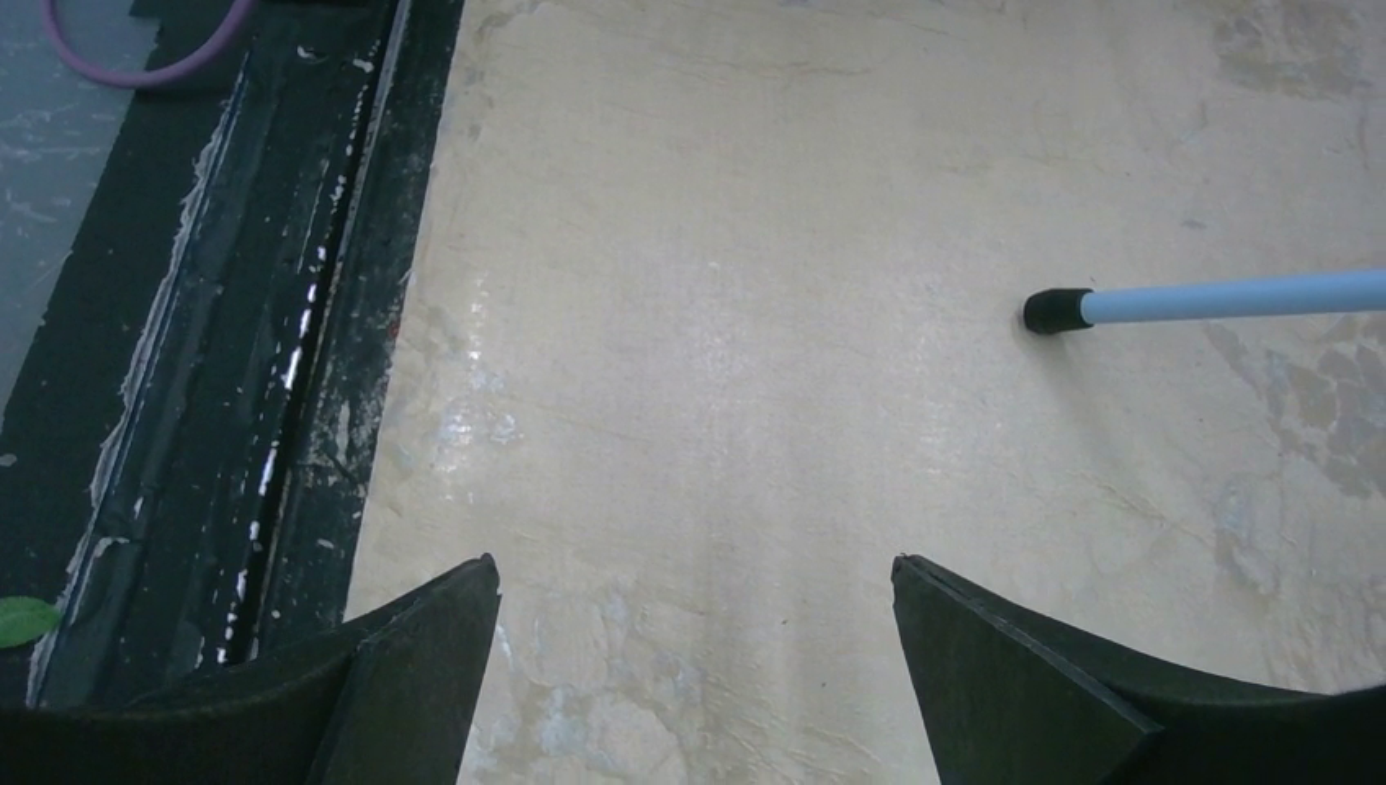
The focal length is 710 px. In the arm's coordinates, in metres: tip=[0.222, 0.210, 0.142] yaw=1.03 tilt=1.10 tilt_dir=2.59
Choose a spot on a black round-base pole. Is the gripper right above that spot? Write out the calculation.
Black round-base pole: pixel (1051, 314)
Where the gripper would land: (687, 620)
Error right in the picture: about 0.155 m
Error up in the picture: about 0.122 m
Picture right, in the arm's axes = (cos(yaw), sin(yaw)) = (cos(1.03), sin(1.03)) = (0.515, 0.857)
Picture up, in the arm's axes = (-sin(yaw), cos(yaw)) = (-0.857, 0.515)
Move = error right * picture right + error up * picture up = 0.155 * (0.515, 0.857) + 0.122 * (-0.857, 0.515) = (-0.025, 0.196) m
New position = tip + move = (0.222, 0.210) + (-0.025, 0.196) = (0.197, 0.406) m
Length of the move = sqrt((-0.025)^2 + 0.196^2) = 0.198 m
Lined up (within 0.02 m)? 0.198 >= 0.02, so no
